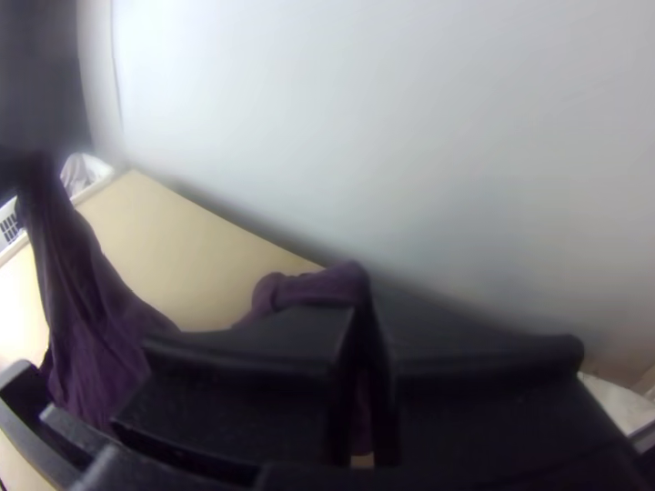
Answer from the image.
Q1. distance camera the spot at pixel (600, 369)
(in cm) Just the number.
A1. 49.9

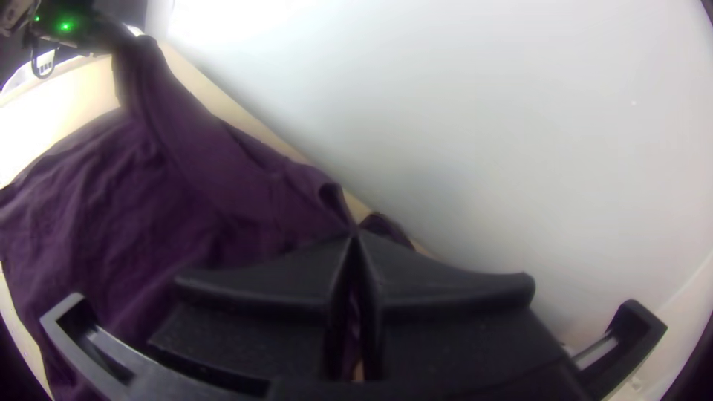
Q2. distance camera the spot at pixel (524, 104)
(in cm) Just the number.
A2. 28.8

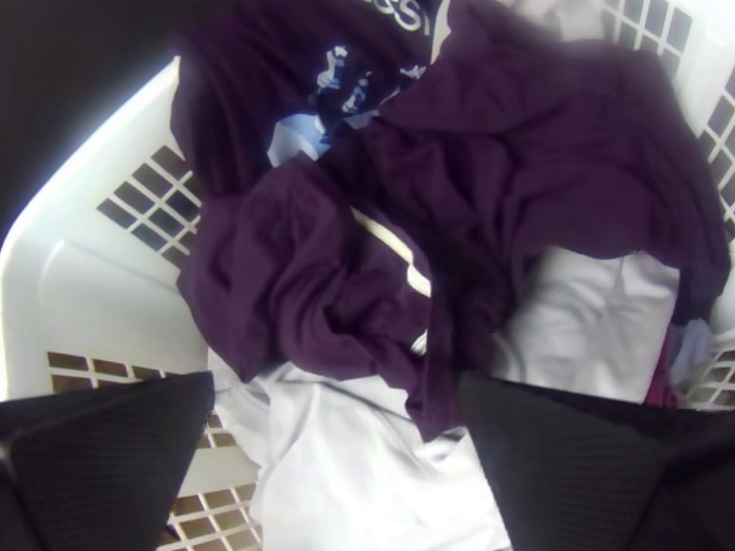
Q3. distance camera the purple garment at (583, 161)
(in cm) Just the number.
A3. 26.1

